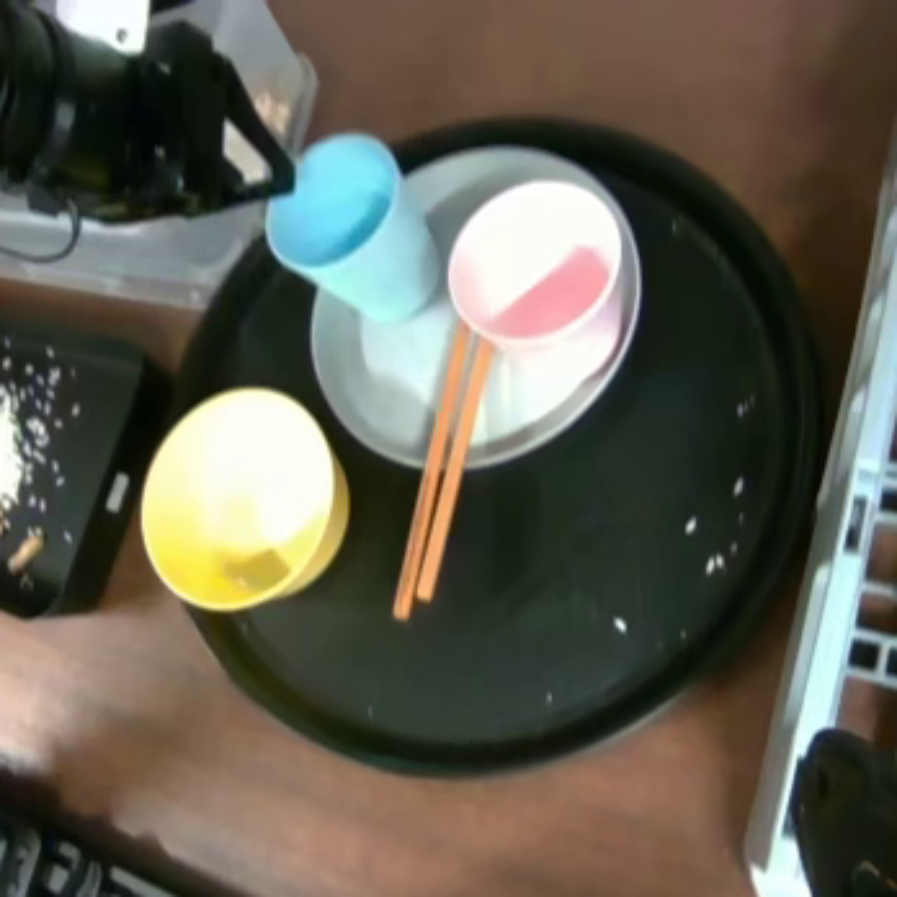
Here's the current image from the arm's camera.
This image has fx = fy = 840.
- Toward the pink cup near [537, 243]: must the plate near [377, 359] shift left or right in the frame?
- Right.
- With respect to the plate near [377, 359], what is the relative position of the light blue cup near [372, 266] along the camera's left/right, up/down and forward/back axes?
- 0.2cm to the left / 3.8cm up / 7.0cm back.
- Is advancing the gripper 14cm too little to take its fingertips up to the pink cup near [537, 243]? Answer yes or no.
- Yes.
